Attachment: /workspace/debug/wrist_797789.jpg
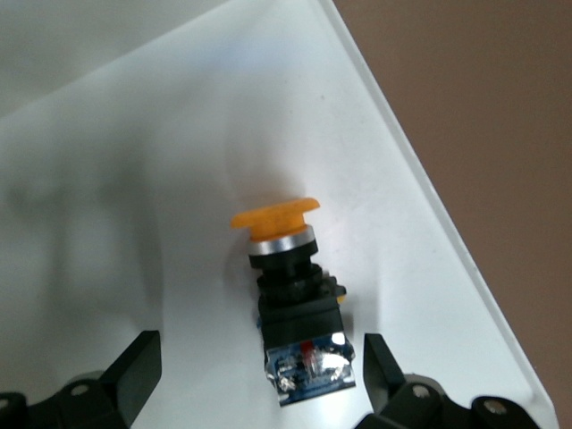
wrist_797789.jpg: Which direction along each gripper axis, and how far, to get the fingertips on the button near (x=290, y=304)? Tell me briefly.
1.2cm to the right, 2.5cm up and 1.7cm back from the fingertips.
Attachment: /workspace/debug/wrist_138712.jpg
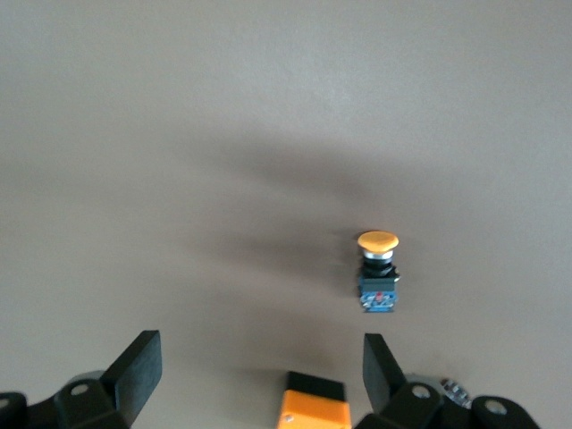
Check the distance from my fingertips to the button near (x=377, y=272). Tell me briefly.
Distance is 21.7cm.
